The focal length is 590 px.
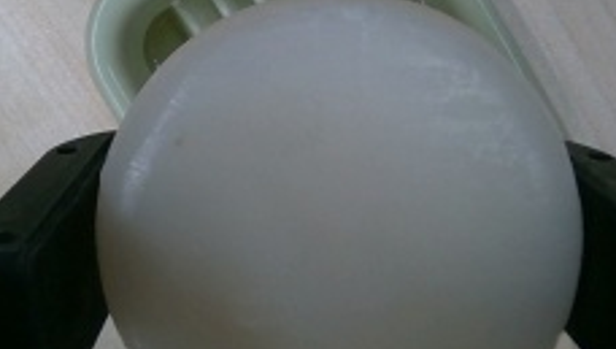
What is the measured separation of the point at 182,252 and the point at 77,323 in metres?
0.02

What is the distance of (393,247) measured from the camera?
7.4cm

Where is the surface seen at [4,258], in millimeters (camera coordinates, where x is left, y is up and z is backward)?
(34, -9, -63)

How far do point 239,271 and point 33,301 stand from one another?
24 millimetres

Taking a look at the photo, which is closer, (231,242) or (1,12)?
(231,242)

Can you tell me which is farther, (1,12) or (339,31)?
(1,12)

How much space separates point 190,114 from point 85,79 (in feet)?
0.34

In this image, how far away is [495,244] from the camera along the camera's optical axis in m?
0.08

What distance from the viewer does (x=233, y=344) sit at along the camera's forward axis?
0.08 meters

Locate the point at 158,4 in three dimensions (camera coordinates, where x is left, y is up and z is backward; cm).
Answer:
(3.5, 4.0, -13.2)

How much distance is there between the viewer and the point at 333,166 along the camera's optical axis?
7.2cm

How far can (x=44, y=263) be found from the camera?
67mm

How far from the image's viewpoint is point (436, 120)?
0.238 feet

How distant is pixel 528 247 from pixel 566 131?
0.10 metres

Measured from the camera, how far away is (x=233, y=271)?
0.246 feet

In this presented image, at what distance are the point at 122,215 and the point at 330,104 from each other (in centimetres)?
3.0

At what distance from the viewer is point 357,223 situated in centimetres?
7.4

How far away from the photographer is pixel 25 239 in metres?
0.07

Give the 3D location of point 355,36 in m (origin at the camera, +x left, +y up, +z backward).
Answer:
(-0.006, 0.017, -0.073)
